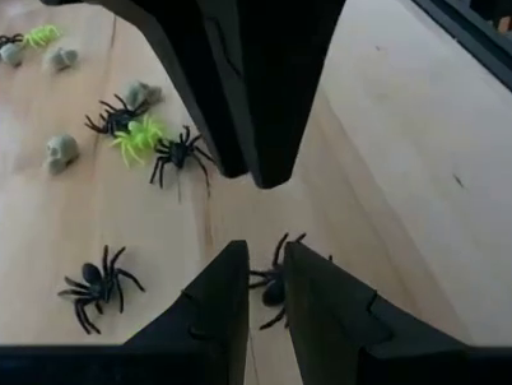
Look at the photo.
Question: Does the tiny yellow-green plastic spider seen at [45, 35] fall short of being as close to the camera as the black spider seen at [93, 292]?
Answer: Yes

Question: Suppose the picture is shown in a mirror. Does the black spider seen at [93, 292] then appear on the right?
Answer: Yes

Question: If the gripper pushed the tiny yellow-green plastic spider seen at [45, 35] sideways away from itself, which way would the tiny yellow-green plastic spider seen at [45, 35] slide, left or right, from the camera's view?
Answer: Left

